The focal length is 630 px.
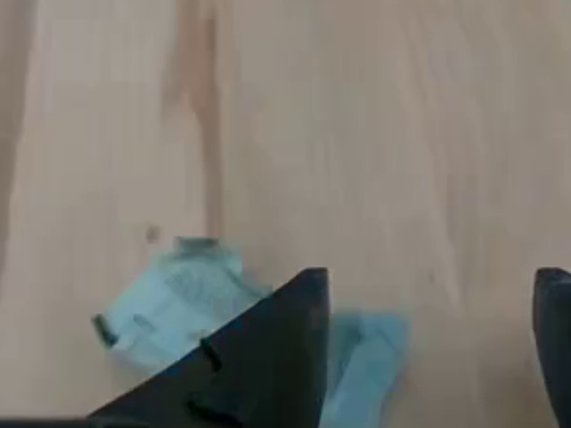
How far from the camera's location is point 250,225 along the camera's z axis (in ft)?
0.445

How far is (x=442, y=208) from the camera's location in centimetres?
12.9

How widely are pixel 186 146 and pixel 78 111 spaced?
30 millimetres

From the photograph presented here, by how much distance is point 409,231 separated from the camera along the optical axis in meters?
0.128

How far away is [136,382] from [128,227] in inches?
1.31

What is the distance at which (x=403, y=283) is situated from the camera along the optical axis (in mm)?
124

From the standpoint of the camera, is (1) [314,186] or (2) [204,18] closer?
(1) [314,186]

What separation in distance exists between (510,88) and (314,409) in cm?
8.7

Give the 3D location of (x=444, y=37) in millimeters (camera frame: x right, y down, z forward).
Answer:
(39, -43, 148)

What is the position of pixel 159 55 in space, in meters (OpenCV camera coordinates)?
(-0.031, -0.040, 0.161)

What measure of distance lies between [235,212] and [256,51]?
0.044 meters

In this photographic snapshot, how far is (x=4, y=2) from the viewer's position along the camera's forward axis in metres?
0.178

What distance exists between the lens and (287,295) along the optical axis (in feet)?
0.305

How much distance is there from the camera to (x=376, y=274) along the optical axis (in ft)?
0.413

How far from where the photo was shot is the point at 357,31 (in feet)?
0.502

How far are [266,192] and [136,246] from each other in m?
0.030

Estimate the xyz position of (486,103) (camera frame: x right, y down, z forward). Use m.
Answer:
(0.046, -0.025, 0.138)

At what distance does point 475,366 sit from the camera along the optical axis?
11.5 cm

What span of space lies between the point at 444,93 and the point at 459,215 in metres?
0.031

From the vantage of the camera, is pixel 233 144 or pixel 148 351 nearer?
pixel 148 351
